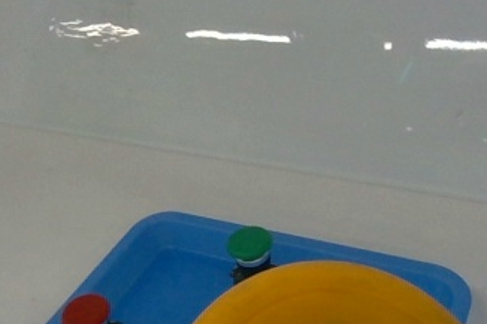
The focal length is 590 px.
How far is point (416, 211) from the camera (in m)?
0.595
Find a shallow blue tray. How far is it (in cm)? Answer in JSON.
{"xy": [168, 268], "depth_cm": 59.5}
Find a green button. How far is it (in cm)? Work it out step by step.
Pixel: (251, 242)
Endpoints: (227, 244), (271, 244)
Apparent size = 271 - 227 = 44 px
Actual size: about 3.6 cm
Distance = focal length * actual size / apparent size = 590 * 3.6 / 44 = 48.3 cm
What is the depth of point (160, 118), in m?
0.778
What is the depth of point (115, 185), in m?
0.728
